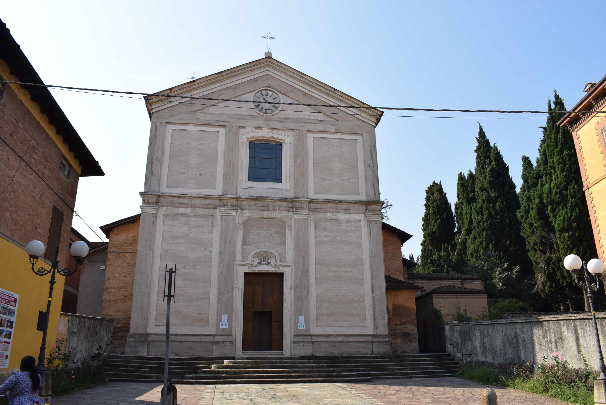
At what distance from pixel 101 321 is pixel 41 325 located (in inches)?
156

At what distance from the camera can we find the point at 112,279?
21.8 meters

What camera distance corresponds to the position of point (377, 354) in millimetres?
17234

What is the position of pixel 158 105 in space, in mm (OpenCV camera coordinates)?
(-6162, -4147, 19516)

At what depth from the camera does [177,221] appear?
59.4 ft

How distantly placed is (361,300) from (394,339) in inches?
118

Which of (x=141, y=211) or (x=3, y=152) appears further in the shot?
(x=141, y=211)

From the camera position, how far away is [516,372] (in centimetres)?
1249

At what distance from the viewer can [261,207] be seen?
18641mm

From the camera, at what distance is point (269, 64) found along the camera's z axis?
20578mm

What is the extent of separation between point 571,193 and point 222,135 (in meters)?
19.2

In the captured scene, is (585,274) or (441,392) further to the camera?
(441,392)

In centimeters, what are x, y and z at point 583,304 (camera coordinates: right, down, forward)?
(1720, 625, 2803)

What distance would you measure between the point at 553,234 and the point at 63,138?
26315 millimetres

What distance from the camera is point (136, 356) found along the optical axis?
52.0 ft

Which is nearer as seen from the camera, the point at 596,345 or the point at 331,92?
the point at 596,345

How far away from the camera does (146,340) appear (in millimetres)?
16484

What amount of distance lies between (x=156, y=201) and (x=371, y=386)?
10.6 meters

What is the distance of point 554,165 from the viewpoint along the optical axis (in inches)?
1036

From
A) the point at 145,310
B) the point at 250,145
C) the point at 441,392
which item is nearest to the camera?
the point at 441,392

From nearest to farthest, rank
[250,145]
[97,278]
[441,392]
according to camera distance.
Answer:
[441,392], [250,145], [97,278]

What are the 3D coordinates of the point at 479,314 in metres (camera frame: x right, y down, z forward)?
(8.37, 5.31, 21.69)

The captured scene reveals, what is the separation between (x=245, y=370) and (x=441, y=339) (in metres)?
10.2
